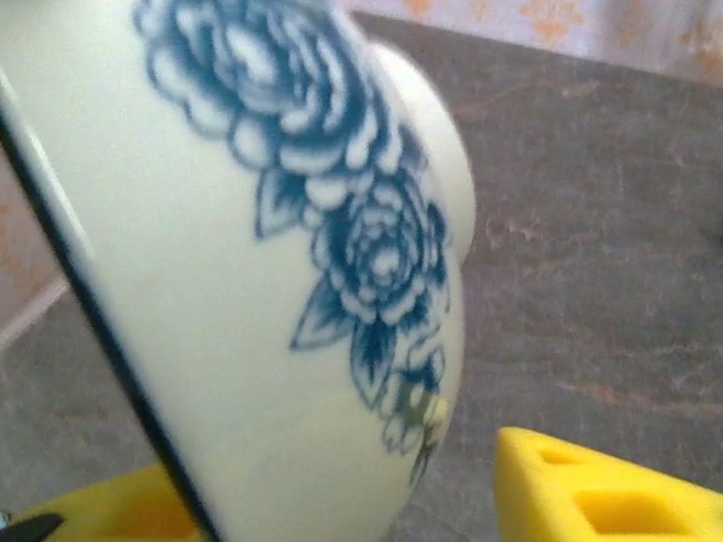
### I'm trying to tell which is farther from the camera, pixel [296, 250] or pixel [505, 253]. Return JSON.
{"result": "pixel [505, 253]"}

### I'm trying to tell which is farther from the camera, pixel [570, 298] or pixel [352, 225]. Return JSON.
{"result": "pixel [570, 298]"}

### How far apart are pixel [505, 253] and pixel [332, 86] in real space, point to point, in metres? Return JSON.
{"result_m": 0.350}

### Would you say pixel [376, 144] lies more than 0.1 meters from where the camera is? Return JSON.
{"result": false}

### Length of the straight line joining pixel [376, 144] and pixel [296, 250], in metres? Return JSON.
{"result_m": 0.017}

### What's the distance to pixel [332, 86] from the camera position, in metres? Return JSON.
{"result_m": 0.060}

